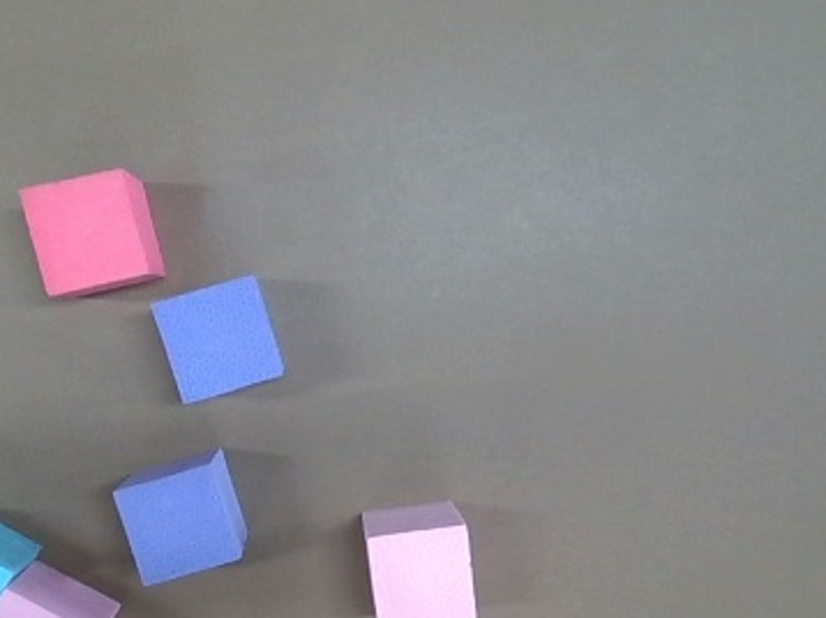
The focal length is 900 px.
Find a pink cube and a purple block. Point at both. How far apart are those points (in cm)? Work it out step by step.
Pink cube: at (91, 229), depth ≈ 49.7 cm
Purple block: at (421, 559), depth ≈ 53.4 cm
Gap in the image plane ≈ 26.5 cm
Depth gap = 53.4 - 49.7 = 3.7 cm
Distance = √(gap in the image plane² + depth gap²) = √(26.5² + 3.7²) = 26.8 cm
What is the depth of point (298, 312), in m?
0.568
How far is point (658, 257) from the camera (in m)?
0.573
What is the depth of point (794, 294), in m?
0.581
